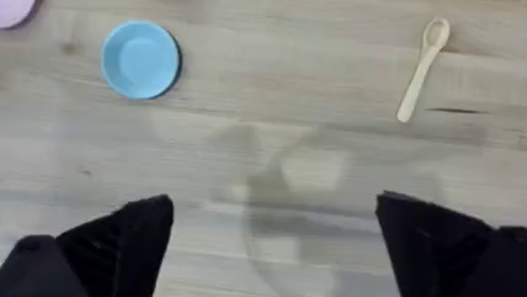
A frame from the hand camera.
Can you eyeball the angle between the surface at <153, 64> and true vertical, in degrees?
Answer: 84
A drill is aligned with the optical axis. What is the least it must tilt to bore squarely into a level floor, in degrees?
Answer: 2
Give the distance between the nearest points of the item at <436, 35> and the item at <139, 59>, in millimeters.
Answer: 226
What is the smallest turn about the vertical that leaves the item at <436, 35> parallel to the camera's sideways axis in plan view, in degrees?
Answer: 65
